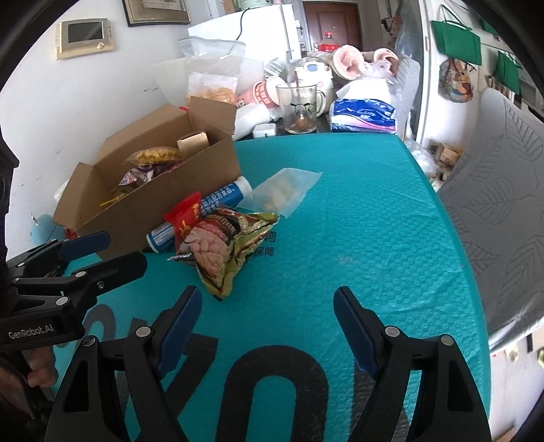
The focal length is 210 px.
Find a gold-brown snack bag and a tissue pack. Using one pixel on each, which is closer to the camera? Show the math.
Gold-brown snack bag: at (222, 241), depth ≈ 18.3 cm
Tissue pack: at (363, 116), depth ≈ 35.6 cm
Comparison: 18.3 < 35.6
Answer: gold-brown snack bag
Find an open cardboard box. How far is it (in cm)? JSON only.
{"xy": [150, 211], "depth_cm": 22.3}
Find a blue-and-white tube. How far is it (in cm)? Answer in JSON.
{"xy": [217, 198], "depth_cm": 24.9}
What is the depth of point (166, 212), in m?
0.238
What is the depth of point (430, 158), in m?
1.267
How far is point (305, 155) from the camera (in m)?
0.324
